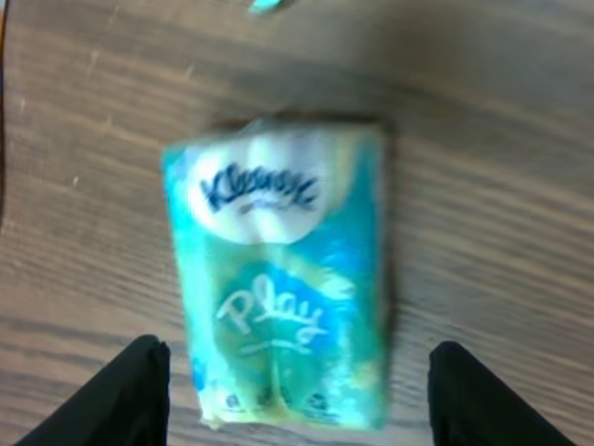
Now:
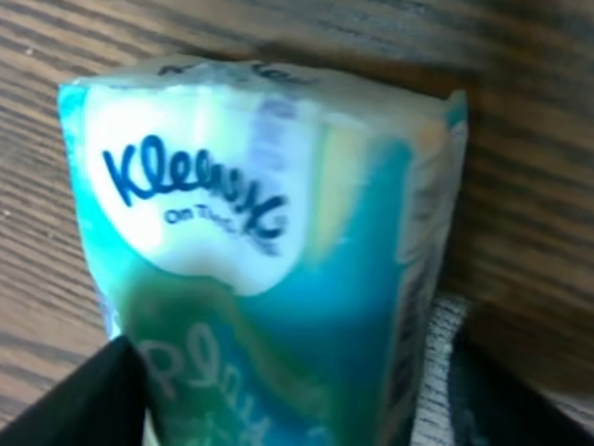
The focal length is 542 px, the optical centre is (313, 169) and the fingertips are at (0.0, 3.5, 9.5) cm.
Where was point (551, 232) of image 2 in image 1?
[438, 216]
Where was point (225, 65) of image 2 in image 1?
[265, 120]
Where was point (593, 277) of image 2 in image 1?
[464, 242]
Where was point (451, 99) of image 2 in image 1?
[378, 122]
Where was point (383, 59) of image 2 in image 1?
[338, 112]
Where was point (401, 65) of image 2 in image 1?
[348, 114]
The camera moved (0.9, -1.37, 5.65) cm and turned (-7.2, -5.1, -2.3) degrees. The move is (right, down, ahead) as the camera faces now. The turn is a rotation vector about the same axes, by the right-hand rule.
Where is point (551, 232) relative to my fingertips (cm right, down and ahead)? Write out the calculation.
Match in image 1: (438, 216)
Lens distortion: small
Corrected for the turn = (438, 216) rotated by (7.2, 5.1, 2.3) degrees = (489, 154)
Disparity in y = 154 - 232 = -78 px
Pixels from centre = 154 - 169 = -15 px
Depth = (focal length · move down - pixels from centre · move ahead) / disparity = (542 · (-1.37) - (-15) · 5.65) / (-78) = (-742.54 - (-84.75)) / (-78) = -657.79 / (-78) = 8.4 cm
Right of the camera = (x - centre x) · depth / focal length = (551 - 313) · 8.4 / 542 = 3.7 cm
Down from the camera = (y - centre y) · depth / focal length = (232 - 169) · 8.4 / 542 = 1.0 cm
From the fingertips = (right, down, depth) - fingertips = (3.7, 1.0, 8.4) - (0.0, 3.5, 9.5) = (3.7, -2.5, -1.1) cm
Is that point where the fingertips would close? no
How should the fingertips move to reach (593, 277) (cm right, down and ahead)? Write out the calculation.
Match in image 1: (464, 242)
Lens distortion: small
Corrected for the turn = (464, 242) rotated by (7.2, 5.1, 2.3) degrees = (514, 182)
Disparity in y = 182 - 277 = -95 px
Pixels from centre = 182 - 169 = 13 px
Depth = (focal length · move down - pixels from centre · move ahead) / disparity = (542 · (-1.37) - 13 · 5.65) / (-95) = (-742.54 - 73.45) / (-95) = -815.99 / (-95) = 8.6 cm
Right of the camera = (x - centre x) · depth / focal length = (593 - 313) · 8.6 / 542 = 4.4 cm
Down from the camera = (y - centre y) · depth / focal length = (277 - 169) · 8.6 / 542 = 1.7 cm
From the fingertips = (right, down, depth) - fingertips = (4.4, 1.7, 8.6) - (0.0, 3.5, 9.5) = (4.4, -1.8, -0.9) cm
Is that point where the fingertips would close? no
